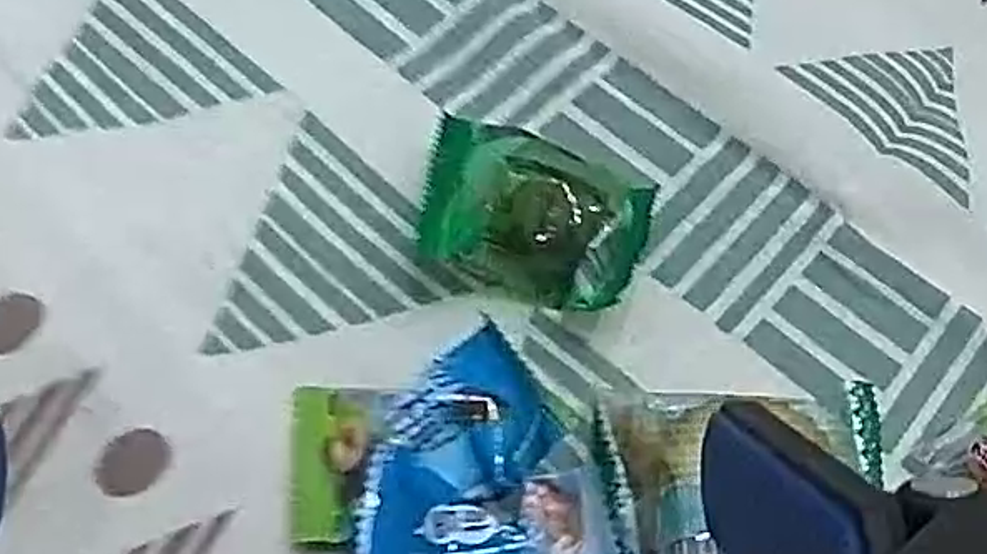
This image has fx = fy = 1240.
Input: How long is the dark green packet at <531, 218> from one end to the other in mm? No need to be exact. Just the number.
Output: 56
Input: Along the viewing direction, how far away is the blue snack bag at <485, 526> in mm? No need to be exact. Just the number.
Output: 240
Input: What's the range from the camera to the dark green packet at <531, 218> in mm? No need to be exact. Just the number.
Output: 297
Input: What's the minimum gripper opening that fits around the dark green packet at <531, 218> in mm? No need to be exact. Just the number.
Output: 38
